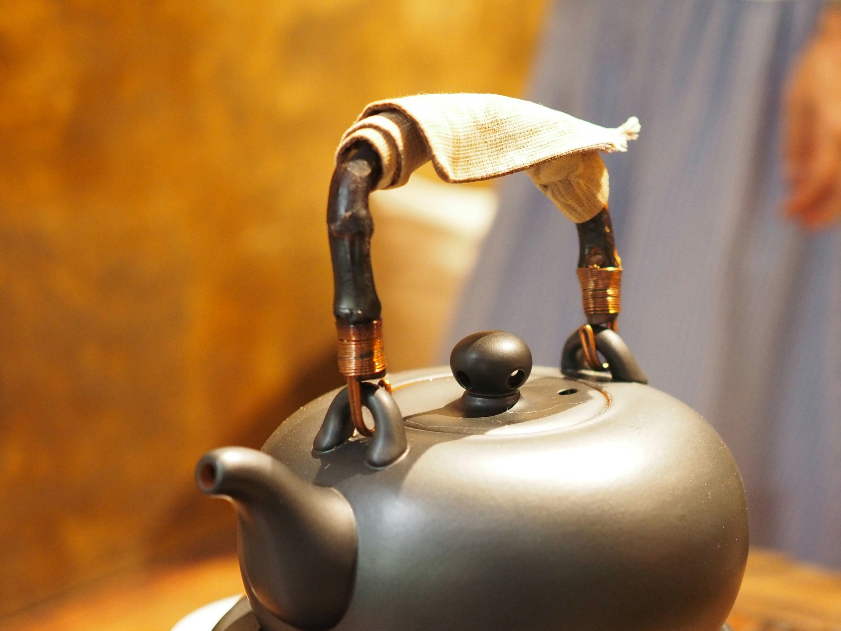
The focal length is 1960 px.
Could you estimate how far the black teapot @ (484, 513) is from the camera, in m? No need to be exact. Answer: 0.60 metres
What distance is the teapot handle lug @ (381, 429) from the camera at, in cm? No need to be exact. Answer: 61 centimetres
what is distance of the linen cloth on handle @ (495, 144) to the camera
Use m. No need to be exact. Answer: 0.63 metres
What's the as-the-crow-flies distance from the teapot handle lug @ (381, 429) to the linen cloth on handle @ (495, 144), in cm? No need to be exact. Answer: 10 centimetres
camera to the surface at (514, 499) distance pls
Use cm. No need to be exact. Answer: 60 centimetres
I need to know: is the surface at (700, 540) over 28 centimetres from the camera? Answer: Yes
